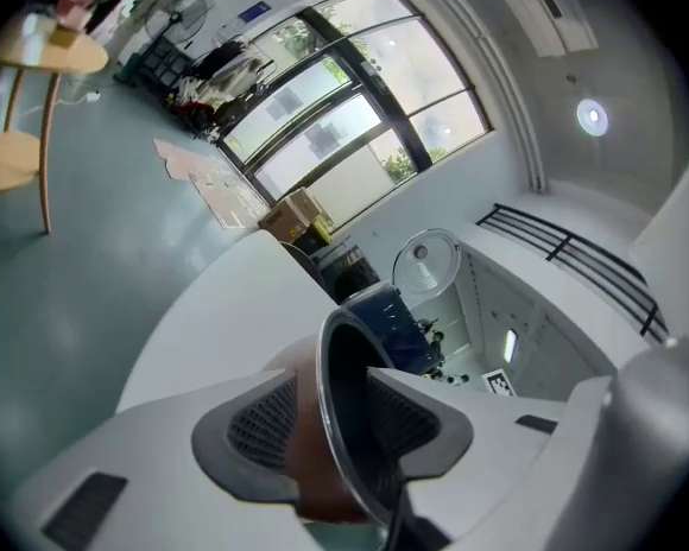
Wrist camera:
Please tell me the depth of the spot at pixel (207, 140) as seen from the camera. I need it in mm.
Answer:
3078 millimeters
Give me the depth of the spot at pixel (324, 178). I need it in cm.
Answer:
429.0 centimeters
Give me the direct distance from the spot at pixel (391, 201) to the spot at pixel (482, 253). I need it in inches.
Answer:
98.3 inches
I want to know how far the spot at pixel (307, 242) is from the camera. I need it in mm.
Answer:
4096 millimeters
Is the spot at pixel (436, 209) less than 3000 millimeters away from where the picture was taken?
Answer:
no
